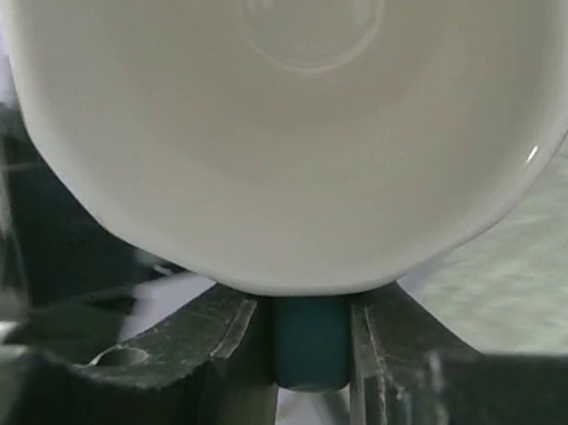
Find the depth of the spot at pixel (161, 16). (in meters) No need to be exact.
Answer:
Close to 0.10 meters.
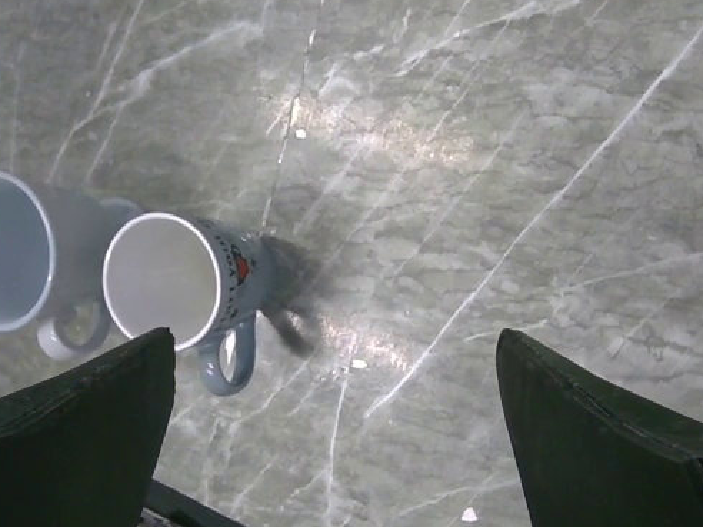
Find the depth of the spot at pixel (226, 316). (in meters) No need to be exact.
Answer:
Close to 0.27 meters.
